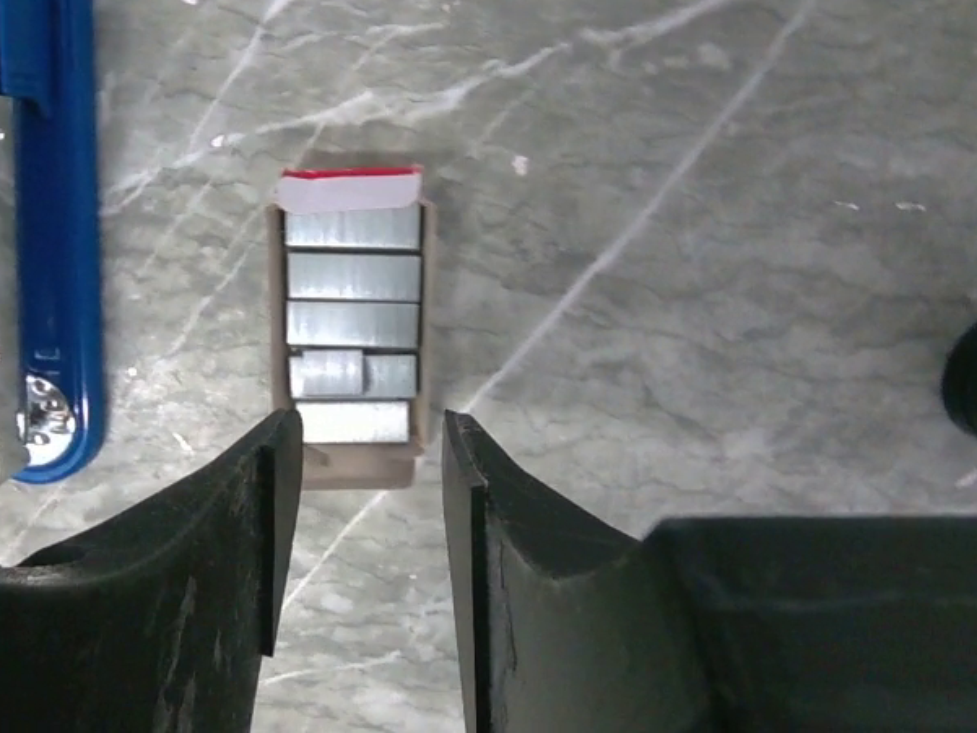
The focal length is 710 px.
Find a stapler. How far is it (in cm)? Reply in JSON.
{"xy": [4, 2], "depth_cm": 15.2}
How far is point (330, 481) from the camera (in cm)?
20.7
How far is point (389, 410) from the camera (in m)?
0.20
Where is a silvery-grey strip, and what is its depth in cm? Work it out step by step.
Location: (325, 325)
Edge pixels: (286, 323), (418, 326)
Size in pixels = √((418 - 286)² + (326 - 323)²) = 132 px
Real size ≈ 3.5 cm
Distance = focal length · real size / size in pixels = 710 · 3.5 / 132 = 18.8 cm
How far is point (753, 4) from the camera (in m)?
0.17
